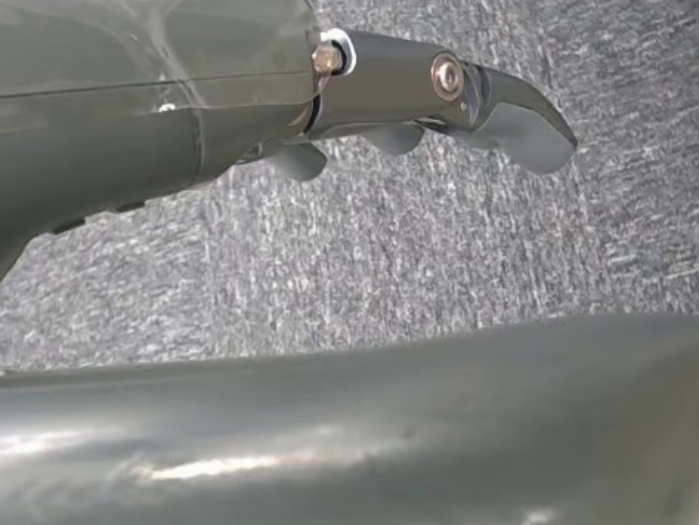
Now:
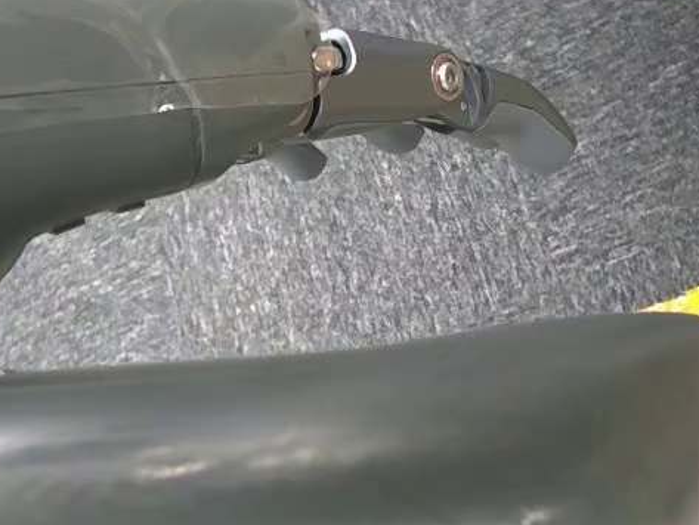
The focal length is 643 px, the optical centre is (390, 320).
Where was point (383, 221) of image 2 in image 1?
[433, 208]
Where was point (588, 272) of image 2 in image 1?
[645, 285]
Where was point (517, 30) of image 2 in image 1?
[595, 21]
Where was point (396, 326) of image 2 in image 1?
[437, 318]
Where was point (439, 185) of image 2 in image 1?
[496, 177]
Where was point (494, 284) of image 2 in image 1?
[543, 287]
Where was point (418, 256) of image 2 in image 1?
[467, 249]
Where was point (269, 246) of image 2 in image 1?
[312, 222]
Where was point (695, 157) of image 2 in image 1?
out of view
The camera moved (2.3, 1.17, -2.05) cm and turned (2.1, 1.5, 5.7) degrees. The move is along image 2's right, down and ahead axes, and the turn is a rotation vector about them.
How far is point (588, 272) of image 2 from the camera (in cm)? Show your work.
In image 1: (645, 285)
Lens distortion: small
Without the rotation = (645, 285) rotated by (-2.1, -1.5, -5.7) degrees = (622, 285)
Parallax in x = 622 - 588 = 34 px
Pixels from centre = 622 - 390 = 232 px
Depth = (focal length × move right - pixels from centre × move ahead) / parallax = (643 × 2.3 - 232 × (-2.05)) / 34 = (1478.9 - (-475.6)) / 34 = 1954.5 / 34 = 57.5 cm
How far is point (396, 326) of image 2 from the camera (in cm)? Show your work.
In image 1: (437, 318)
Lens distortion: small
Without the rotation = (437, 318) rotated by (-2.1, -1.5, -5.7) degrees = (421, 338)
Parallax in x = 421 - 396 = 25 px
Pixels from centre = 421 - 390 = 31 px
Depth = (focal length × move right - pixels from centre × move ahead) / parallax = (643 × 2.3 - 31 × (-2.05)) / 25 = (1478.9 - (-63.55)) / 25 = 1542.45 / 25 = 61.7 cm
